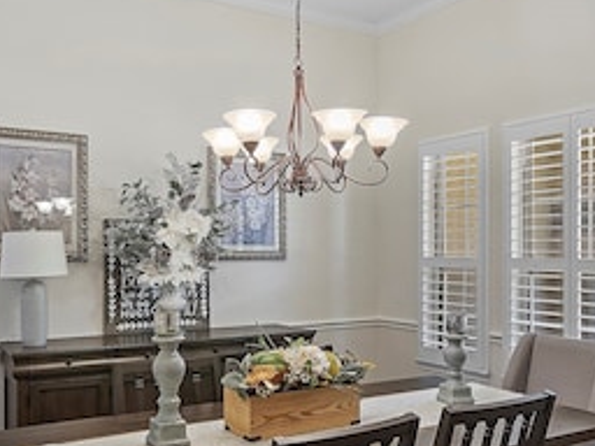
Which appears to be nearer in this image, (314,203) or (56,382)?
(56,382)

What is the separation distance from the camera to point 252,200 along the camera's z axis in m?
4.87

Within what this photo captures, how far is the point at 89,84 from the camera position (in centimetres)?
419

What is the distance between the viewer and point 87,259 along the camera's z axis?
4.08 meters

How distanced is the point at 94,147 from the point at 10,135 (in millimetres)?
516

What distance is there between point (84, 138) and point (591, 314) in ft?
10.3

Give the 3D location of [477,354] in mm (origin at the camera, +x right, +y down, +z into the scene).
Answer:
(1160, 871, 4578)

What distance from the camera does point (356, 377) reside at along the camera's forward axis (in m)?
2.54

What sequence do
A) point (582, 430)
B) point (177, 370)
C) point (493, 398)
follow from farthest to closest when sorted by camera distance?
point (493, 398) → point (582, 430) → point (177, 370)

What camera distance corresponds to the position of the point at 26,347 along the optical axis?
359 centimetres

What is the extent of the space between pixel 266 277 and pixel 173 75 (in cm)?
158

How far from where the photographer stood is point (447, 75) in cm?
497

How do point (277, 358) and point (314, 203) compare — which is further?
point (314, 203)

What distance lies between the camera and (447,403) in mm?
3007

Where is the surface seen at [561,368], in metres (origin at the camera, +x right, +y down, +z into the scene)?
(1.29, 0.73, 3.50)

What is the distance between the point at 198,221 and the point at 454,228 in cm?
293

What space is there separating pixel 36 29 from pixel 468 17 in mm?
2878

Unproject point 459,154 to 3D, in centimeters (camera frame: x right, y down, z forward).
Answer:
(109, -47, 483)

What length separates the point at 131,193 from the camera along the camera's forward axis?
14.0 feet

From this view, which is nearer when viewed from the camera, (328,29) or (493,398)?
(493,398)

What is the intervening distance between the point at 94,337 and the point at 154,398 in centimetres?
56

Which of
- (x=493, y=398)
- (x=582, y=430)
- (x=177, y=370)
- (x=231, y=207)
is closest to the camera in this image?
(x=177, y=370)

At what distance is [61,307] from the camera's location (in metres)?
4.00
